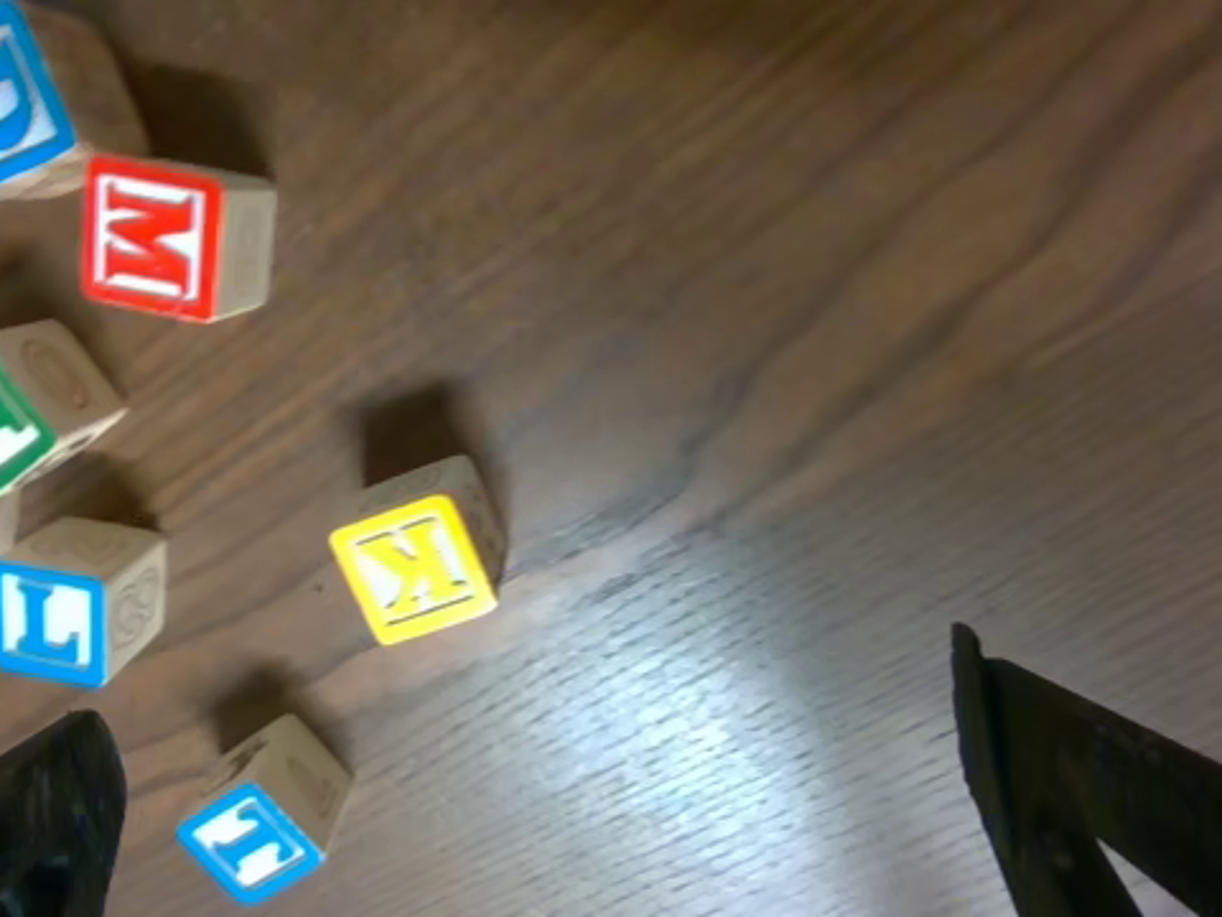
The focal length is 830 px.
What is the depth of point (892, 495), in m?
0.202
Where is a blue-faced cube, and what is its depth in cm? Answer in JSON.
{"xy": [77, 584], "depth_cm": 19.7}
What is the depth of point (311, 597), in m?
0.226
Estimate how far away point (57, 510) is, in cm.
22.6
